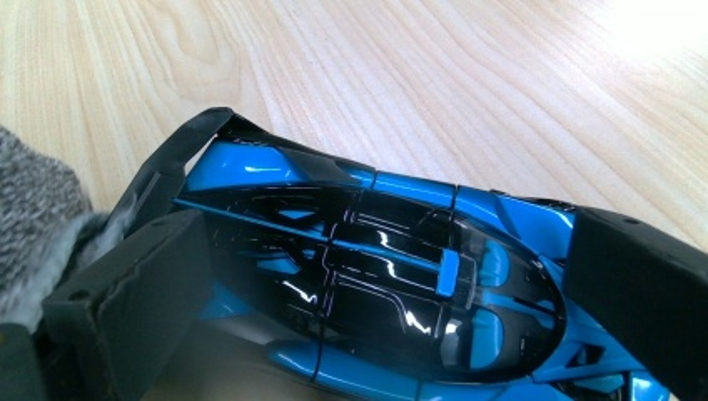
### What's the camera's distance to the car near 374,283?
That's 8.6 centimetres.

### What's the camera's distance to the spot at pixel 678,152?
That's 14.0 centimetres.

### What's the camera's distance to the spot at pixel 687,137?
That's 14.3 centimetres.

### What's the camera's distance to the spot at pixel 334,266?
That's 8.8 centimetres.

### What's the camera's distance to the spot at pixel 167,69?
That's 17.4 centimetres.

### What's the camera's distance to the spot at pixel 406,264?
That's 8.6 centimetres.

